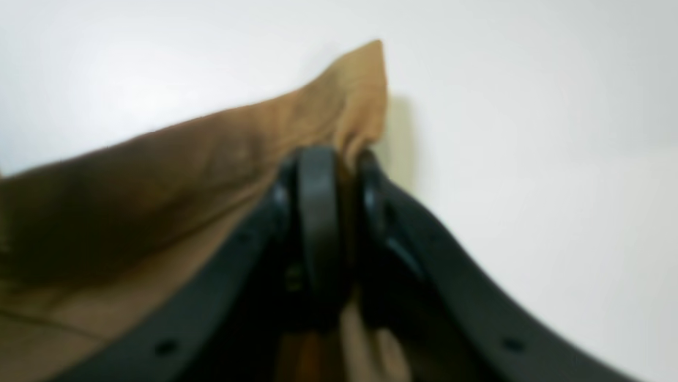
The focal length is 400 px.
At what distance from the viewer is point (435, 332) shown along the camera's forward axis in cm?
7.2

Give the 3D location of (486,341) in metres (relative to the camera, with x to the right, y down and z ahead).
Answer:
(0.022, 0.022, 0.058)

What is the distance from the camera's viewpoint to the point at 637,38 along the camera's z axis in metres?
0.130

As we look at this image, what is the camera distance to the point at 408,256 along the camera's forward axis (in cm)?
8.2

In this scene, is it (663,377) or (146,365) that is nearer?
(146,365)

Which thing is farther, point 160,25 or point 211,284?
point 160,25

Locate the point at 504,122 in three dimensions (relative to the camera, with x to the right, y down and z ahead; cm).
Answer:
(5.2, -2.2, 12.7)

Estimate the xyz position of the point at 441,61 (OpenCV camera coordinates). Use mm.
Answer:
(34, -42, 132)

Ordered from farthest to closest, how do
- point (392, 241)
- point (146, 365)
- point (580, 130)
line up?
point (580, 130) > point (392, 241) > point (146, 365)

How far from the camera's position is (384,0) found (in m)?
0.137

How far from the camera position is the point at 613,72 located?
12.8 centimetres

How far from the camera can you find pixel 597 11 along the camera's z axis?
0.132 m

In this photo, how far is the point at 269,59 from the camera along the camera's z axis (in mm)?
135

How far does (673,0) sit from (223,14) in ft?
0.493

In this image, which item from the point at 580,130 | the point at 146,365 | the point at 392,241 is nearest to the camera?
the point at 146,365

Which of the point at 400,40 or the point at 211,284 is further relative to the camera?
the point at 400,40

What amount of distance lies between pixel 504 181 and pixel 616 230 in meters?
0.035

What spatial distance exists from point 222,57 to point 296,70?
2.5 centimetres

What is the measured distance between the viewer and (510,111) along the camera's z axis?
12.7cm

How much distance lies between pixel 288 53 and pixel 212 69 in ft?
0.083

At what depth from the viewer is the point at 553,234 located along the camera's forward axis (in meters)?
0.117

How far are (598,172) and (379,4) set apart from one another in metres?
0.088

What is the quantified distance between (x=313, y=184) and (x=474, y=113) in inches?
2.48
